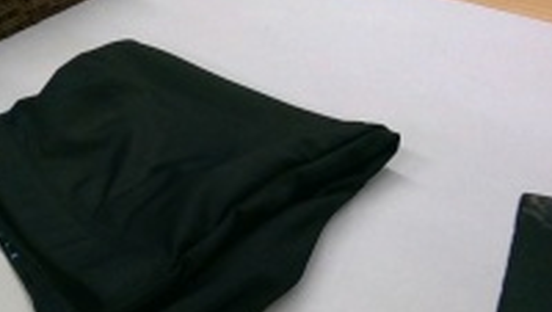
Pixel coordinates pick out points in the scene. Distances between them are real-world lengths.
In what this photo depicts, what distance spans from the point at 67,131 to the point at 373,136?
15.6 cm

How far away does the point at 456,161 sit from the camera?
0.307 meters

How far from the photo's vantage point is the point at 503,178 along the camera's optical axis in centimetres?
29.6

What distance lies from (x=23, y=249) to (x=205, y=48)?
8.18 inches

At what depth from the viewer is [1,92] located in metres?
0.390

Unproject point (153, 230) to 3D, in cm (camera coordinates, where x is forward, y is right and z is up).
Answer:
(23.9, -5.0, -3.0)

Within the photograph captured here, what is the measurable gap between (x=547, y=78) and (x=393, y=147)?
11.1 centimetres

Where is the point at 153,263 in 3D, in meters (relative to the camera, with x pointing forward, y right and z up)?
(0.222, -0.047, -0.041)

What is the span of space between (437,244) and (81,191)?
0.159 m

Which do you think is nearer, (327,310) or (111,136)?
(327,310)

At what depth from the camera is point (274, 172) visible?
0.274m

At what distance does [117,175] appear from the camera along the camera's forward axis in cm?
28.1

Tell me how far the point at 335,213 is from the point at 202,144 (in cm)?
7.3

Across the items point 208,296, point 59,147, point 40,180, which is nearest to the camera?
point 208,296

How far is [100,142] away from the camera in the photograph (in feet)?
0.990

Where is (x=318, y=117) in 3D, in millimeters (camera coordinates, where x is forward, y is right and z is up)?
(321, 20, 20)

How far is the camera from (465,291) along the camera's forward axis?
9.76 inches

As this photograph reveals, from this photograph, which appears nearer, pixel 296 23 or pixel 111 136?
pixel 111 136

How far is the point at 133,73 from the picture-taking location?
361mm

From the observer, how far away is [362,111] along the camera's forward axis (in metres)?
0.344

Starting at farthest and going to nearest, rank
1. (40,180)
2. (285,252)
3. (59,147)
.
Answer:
(59,147)
(40,180)
(285,252)

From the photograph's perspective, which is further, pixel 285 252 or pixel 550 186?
pixel 550 186
